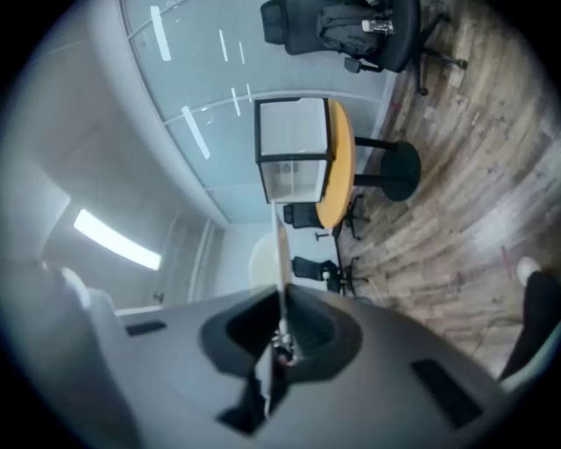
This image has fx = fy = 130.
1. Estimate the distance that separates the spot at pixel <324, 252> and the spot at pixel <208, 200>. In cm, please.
Roughly 235.2cm in a straight line.
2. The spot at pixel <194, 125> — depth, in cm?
Its depth is about 103.0cm.
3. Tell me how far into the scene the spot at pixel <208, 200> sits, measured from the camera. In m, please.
Maybe 2.081m.
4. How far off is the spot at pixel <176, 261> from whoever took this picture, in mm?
It's roughly 2097mm from the lens.
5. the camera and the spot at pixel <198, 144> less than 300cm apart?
yes
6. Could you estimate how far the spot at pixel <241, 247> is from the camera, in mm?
The camera is 2602mm from the spot at pixel <241, 247>.
